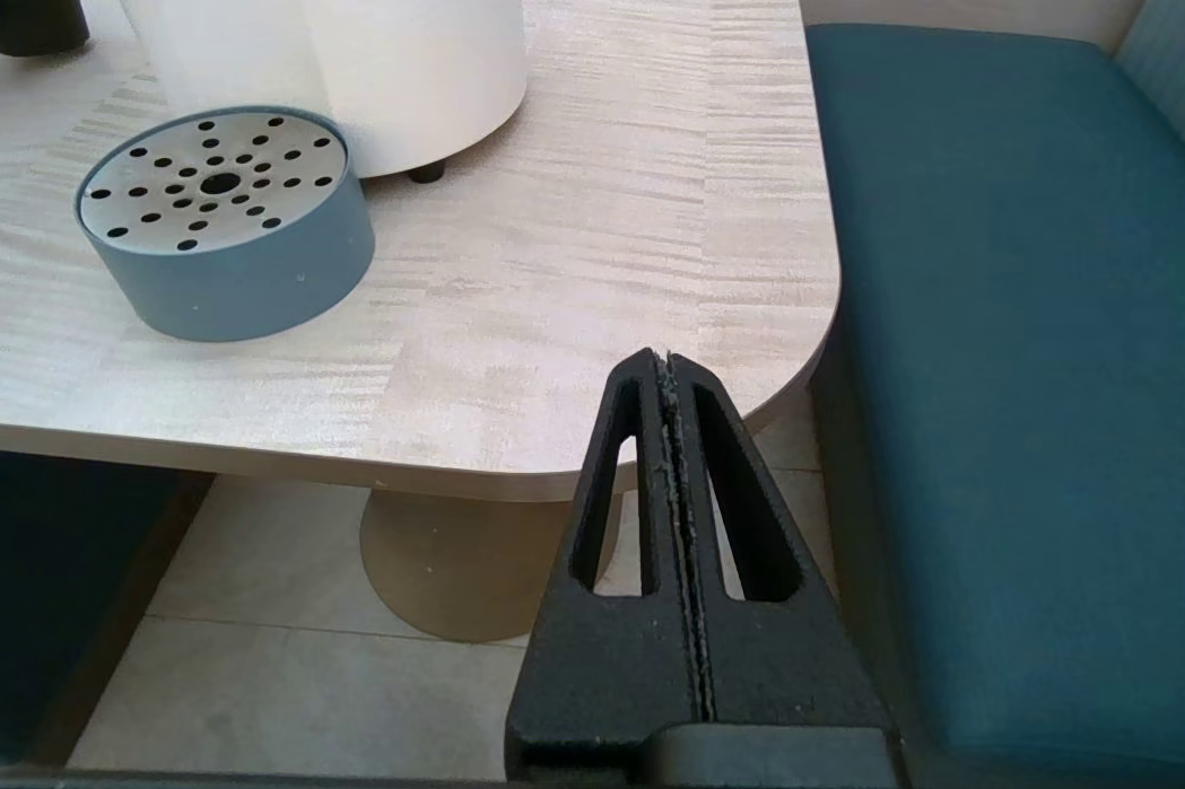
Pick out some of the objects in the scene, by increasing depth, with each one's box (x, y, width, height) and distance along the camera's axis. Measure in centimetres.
blue round perforated container: [76, 107, 298, 234]; 31.2 cm
white cylindrical appliance: [122, 0, 406, 177]; 36.4 cm

